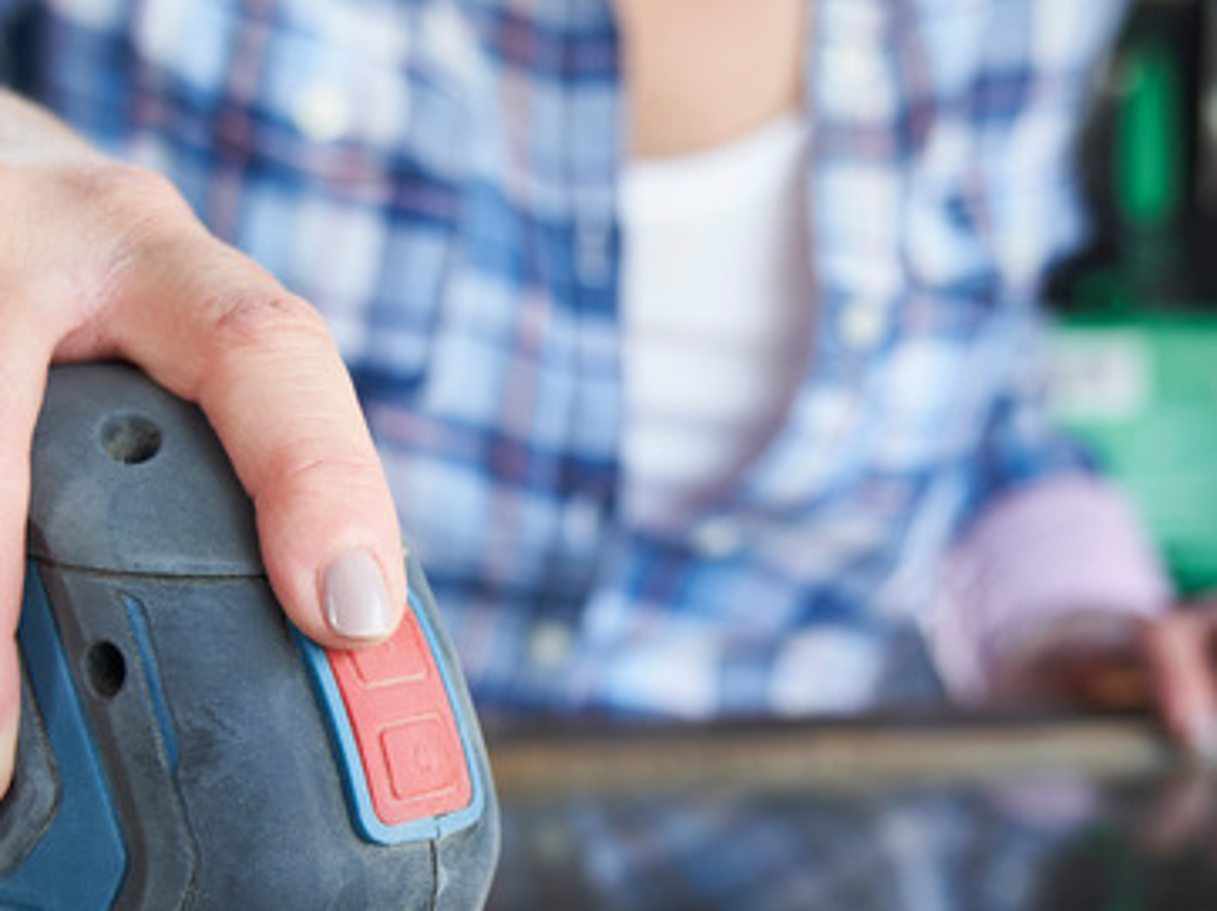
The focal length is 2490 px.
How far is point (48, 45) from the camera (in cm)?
72.4
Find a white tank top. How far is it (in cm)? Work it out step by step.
Pixel: (711, 310)
Edge pixels: (670, 519), (744, 136)
Size in pixels = √((744 - 670)² + (519 - 136)²) = 390 px
True size ≈ 13.2 cm
Depth = focal length · true size / size in pixels = 2490 · 13.2 / 390 = 84.3 cm
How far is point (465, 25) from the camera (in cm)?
77.2
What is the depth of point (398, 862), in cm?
35.8
